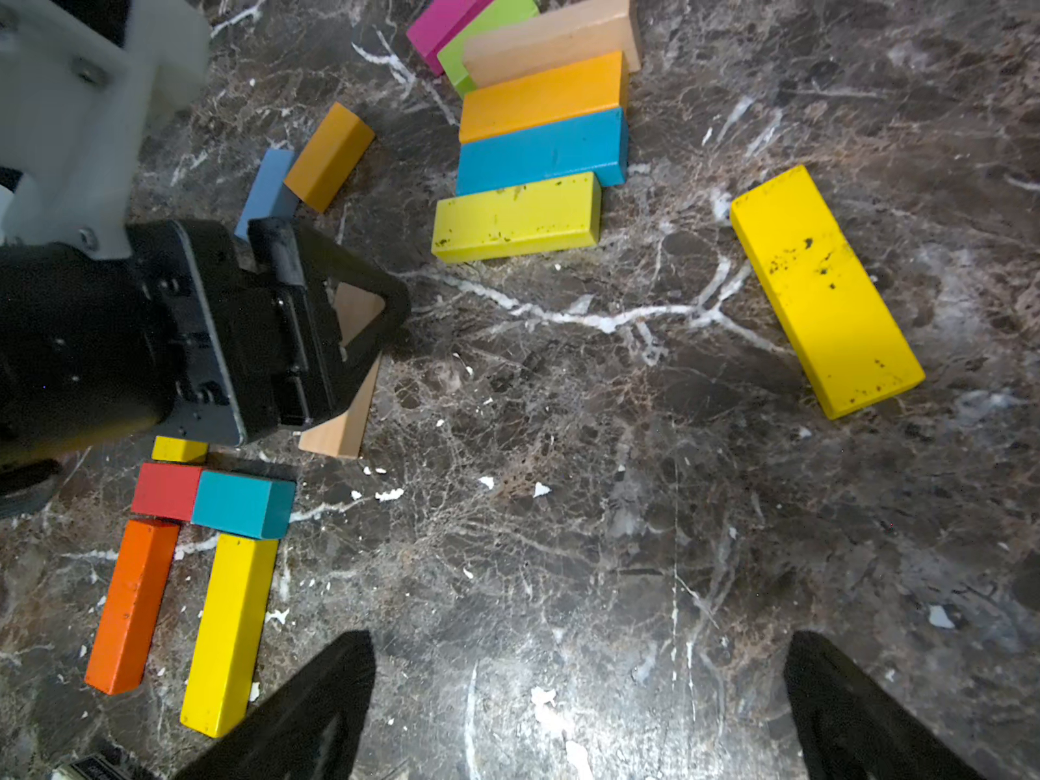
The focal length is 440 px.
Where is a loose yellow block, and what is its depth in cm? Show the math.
Pixel: (827, 290)
Edges: (762, 184), (879, 401)
Span in pixels = √((879 - 762)² + (401 - 184)²) = 247 px
Real span ≈ 9.0 cm
Depth = focal length × real span / span in pixels = 440 × 9.0 / 247 = 16.0 cm
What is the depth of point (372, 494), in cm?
23.2
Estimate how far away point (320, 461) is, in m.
0.249
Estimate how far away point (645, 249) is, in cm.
20.6
